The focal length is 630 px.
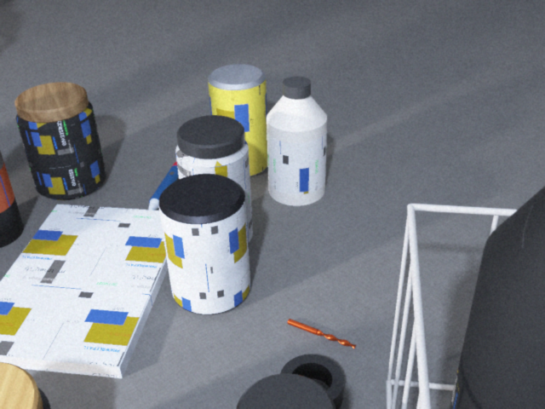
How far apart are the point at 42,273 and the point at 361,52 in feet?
2.27

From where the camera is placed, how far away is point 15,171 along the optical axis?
78.5 cm

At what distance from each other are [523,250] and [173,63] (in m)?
0.90

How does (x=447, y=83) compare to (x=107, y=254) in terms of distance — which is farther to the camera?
(x=447, y=83)

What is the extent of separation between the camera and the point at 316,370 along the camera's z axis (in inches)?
19.75

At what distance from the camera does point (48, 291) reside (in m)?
0.58

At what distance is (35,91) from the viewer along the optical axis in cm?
70.3

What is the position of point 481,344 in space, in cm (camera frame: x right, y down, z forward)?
(9.1, 6.1, 27.2)

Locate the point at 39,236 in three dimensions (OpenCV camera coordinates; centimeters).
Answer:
(-24.1, 3.3, 65.0)

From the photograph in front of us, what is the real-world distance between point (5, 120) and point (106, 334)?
1.631 feet

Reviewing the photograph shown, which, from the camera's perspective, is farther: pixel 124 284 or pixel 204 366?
pixel 124 284

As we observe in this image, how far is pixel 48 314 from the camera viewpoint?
55.5 cm

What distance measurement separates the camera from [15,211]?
2.176 feet

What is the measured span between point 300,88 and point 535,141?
35.9cm

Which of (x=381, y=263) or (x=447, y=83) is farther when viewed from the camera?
(x=447, y=83)

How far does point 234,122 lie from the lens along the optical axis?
0.60 metres

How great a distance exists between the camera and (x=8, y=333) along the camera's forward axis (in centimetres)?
53.8
